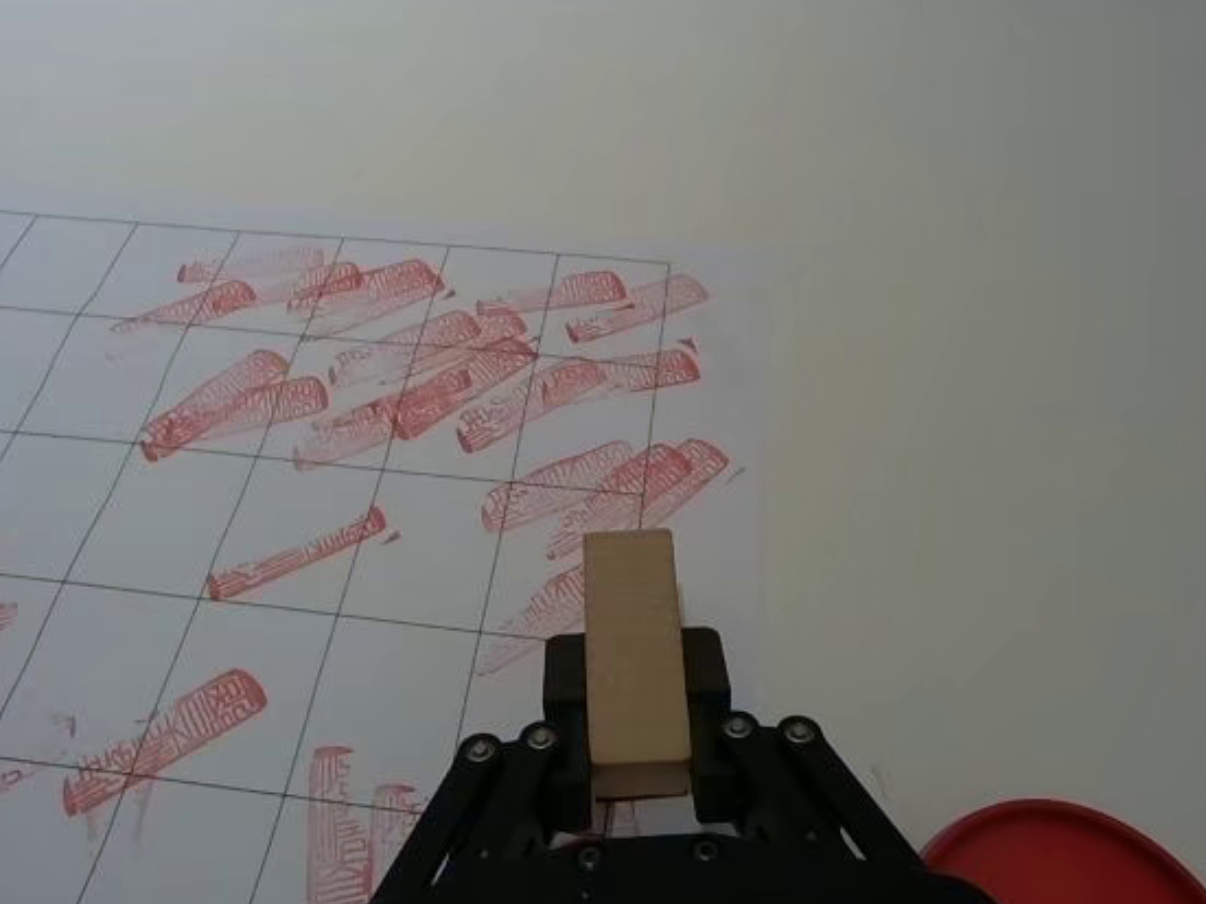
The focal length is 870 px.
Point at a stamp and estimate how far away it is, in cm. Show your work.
Position in the image: (254, 572)
Edges: (209, 591), (385, 517)
Size in the image = √((385 - 209)² + (591 - 517)²) = 191 px
Physical size ≈ 4.3 cm
Depth = focal length · physical size / size in the image = 870 · 4.3 / 191 = 19.6 cm
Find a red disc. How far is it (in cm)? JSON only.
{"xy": [1091, 889], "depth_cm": 16.6}
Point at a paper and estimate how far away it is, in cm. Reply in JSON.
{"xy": [259, 493], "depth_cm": 21.4}
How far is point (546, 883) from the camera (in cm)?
11.0
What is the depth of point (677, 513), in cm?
21.3
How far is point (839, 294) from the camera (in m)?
0.249
